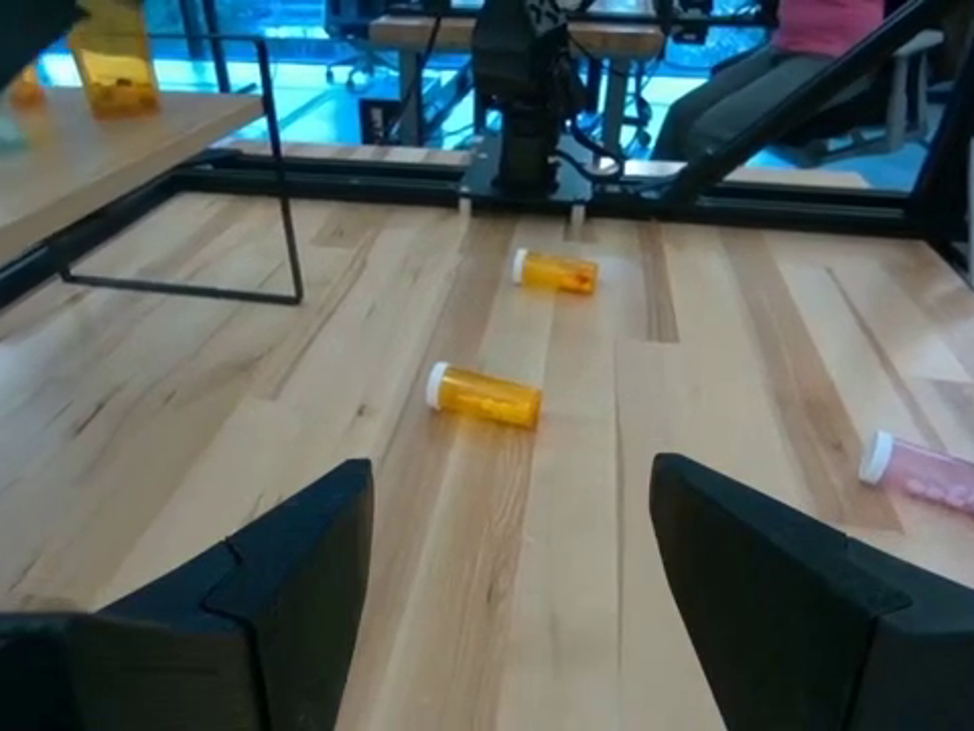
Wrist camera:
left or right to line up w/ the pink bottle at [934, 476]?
right
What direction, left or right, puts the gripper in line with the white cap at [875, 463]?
right
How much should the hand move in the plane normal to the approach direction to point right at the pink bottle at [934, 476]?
right by 0.225 m, then down by 0.101 m
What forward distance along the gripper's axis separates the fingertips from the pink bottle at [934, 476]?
0.186 m
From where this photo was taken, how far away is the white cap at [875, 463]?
0.327 m
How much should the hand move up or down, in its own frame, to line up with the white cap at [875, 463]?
down by 0.099 m
